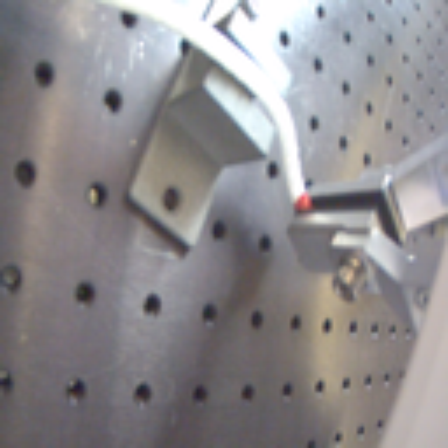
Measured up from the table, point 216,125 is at two centimetres.
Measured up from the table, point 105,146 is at zero centimetres.
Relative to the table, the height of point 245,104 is three centimetres.
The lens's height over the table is twelve centimetres.
